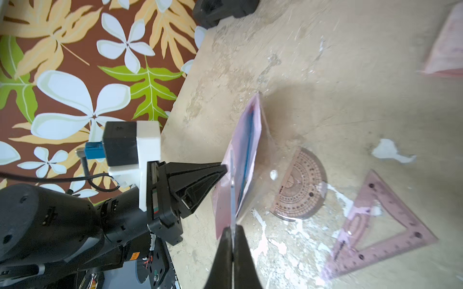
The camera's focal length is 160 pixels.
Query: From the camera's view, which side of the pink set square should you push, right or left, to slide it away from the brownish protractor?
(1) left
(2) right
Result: (1)
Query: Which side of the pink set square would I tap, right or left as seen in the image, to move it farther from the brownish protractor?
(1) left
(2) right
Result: (1)
